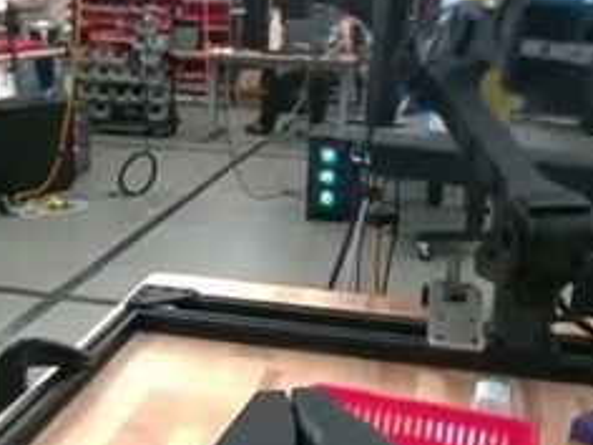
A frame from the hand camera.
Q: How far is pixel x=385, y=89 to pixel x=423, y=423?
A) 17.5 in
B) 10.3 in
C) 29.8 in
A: C
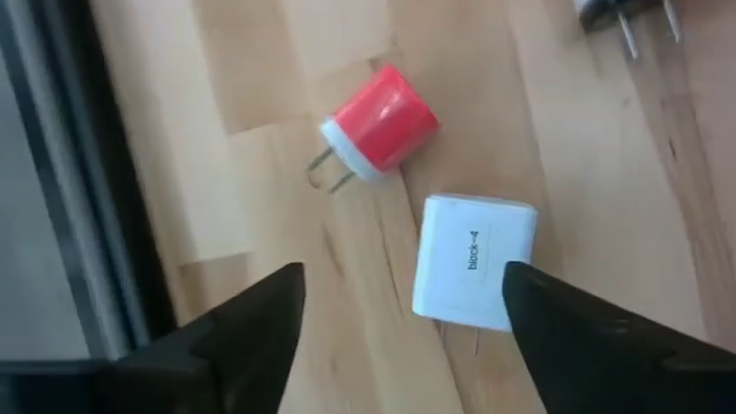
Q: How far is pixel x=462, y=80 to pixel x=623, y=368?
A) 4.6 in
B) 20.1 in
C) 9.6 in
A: A
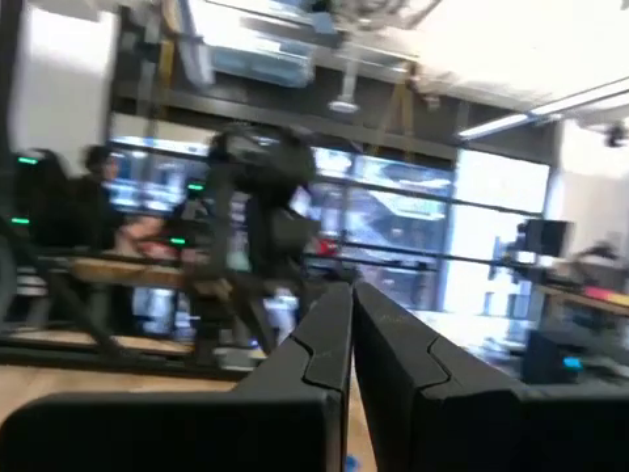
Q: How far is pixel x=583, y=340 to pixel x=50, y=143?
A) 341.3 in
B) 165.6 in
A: B
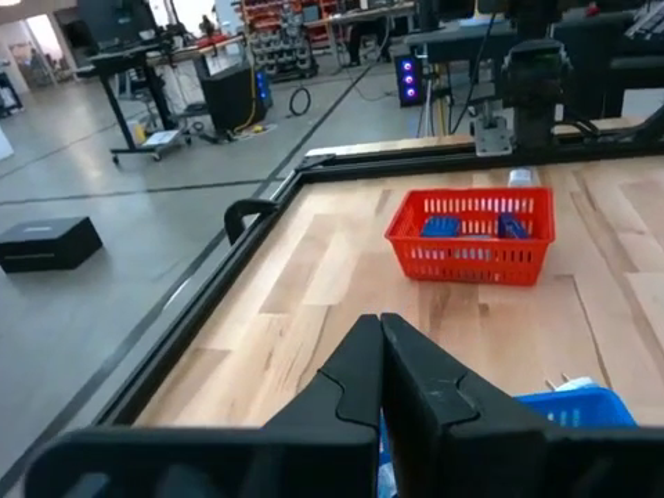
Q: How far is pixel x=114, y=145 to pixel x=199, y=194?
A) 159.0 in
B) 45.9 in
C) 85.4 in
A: C
